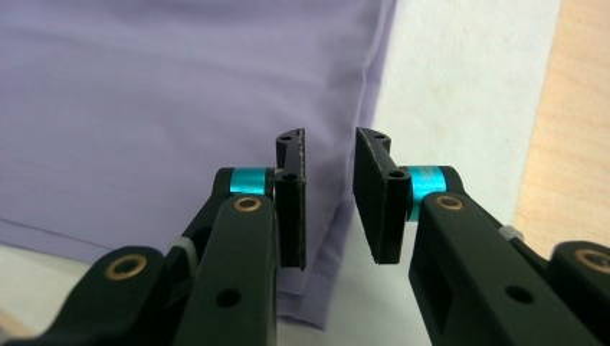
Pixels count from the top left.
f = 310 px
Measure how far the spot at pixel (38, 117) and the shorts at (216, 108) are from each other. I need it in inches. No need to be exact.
Best guess: 3 in.
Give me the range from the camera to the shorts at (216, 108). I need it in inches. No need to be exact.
It's roughly 5 in from the lens.
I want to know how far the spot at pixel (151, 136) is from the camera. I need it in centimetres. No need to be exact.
It's 12 cm away.
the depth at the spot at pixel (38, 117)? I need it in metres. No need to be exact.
Somewhere near 0.12 m.
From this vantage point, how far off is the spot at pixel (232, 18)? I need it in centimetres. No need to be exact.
I'd say 15 cm.
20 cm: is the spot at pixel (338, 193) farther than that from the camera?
no
